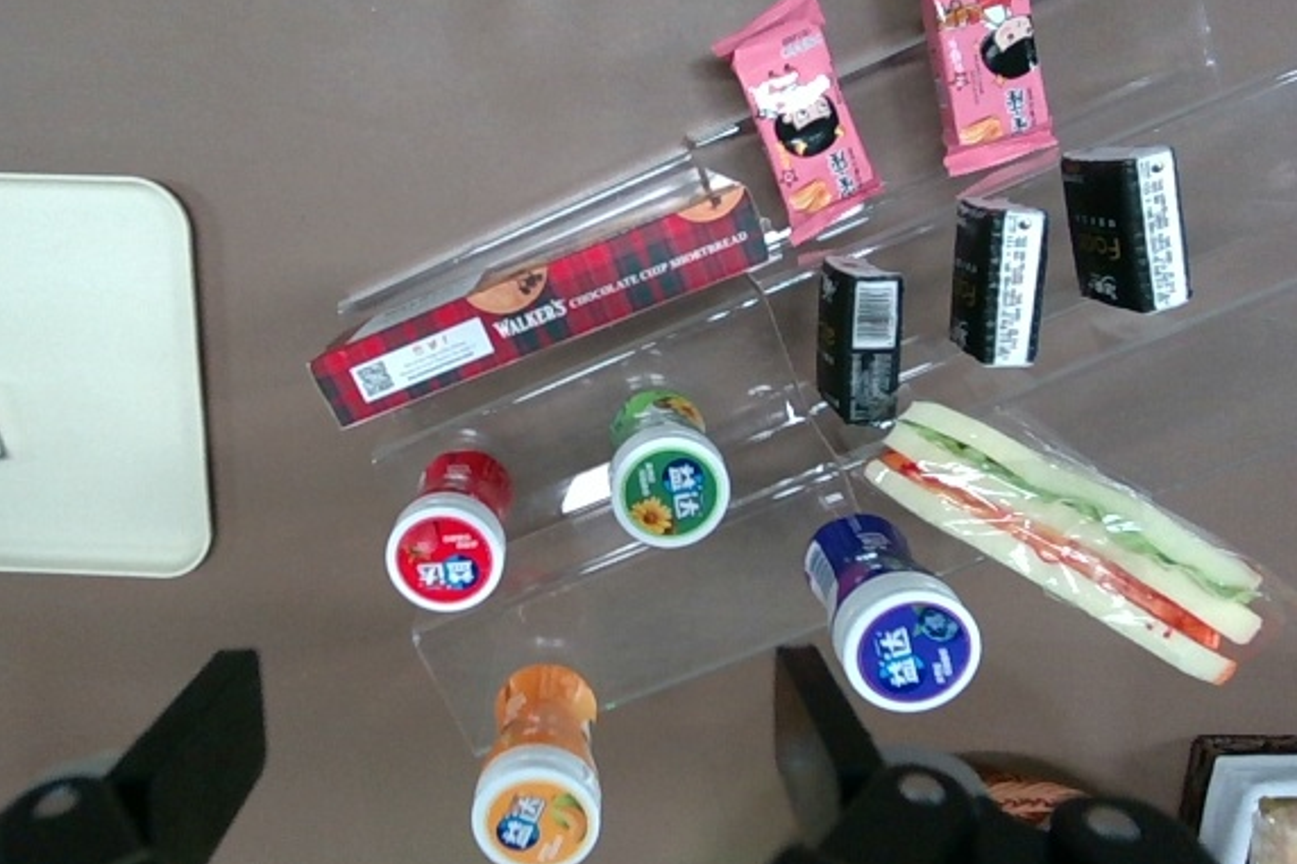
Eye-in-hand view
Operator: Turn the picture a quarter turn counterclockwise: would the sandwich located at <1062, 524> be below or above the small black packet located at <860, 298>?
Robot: above
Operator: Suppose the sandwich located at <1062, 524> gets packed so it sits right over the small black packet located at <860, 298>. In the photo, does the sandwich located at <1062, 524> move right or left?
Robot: left
